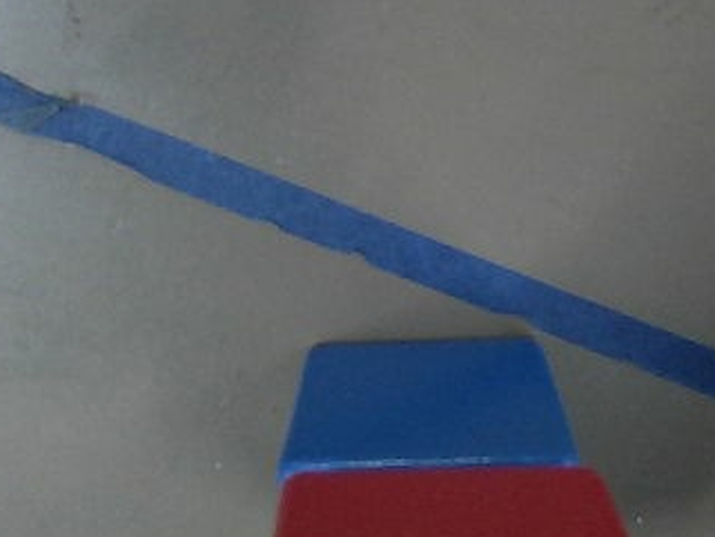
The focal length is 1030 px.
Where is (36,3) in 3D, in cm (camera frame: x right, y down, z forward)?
(-6.0, -5.0, 19.4)

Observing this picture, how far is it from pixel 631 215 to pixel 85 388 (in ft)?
0.39

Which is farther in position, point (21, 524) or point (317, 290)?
point (21, 524)

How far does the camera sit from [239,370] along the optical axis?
217 millimetres

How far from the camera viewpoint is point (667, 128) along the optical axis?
19.6cm

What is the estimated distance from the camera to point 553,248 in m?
0.20

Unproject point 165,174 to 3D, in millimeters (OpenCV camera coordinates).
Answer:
(-38, -18, 204)

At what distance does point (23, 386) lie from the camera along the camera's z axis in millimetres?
221

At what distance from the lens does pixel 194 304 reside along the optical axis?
0.21 m

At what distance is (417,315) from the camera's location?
0.21 meters

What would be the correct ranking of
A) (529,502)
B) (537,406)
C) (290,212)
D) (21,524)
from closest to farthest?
1. (529,502)
2. (537,406)
3. (290,212)
4. (21,524)

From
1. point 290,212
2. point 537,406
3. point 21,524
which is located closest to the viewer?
point 537,406

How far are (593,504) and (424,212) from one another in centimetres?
7.7

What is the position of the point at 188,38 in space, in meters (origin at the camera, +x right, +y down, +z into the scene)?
(-0.032, -0.043, 0.195)

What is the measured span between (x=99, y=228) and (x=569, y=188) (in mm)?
94

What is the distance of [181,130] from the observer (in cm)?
20.1

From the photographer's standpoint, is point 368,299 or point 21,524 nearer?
point 368,299

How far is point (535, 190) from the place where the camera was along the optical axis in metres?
0.20

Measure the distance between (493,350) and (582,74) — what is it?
0.186 ft

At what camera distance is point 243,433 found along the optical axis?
222 millimetres

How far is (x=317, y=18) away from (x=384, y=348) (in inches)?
2.62

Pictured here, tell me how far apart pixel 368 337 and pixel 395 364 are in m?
0.01

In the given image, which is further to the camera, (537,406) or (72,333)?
(72,333)
